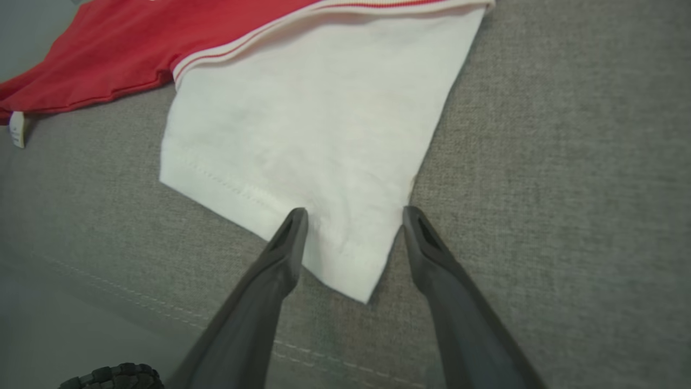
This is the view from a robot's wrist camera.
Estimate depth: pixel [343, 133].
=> Its depth is about 112 mm.
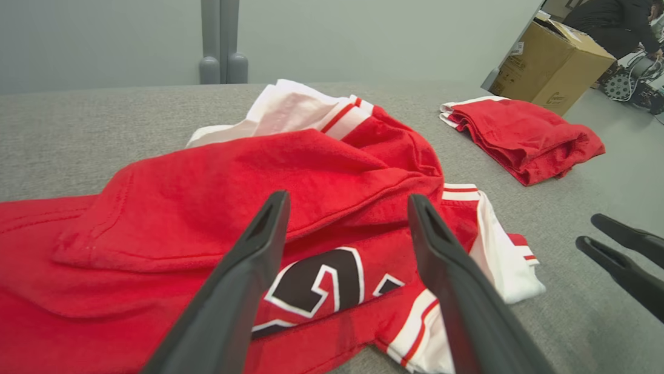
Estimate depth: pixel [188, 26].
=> Its depth is about 513 mm.
